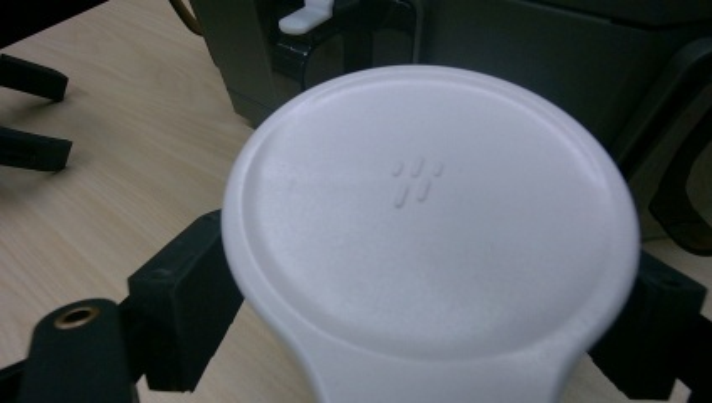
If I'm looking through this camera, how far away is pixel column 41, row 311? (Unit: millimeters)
170

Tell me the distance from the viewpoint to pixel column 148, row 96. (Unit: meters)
0.270

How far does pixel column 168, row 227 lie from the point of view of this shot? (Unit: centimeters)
19.4

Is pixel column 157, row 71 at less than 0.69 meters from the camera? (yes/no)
Yes.

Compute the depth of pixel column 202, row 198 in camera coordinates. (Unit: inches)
8.0

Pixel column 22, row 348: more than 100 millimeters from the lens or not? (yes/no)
Yes.

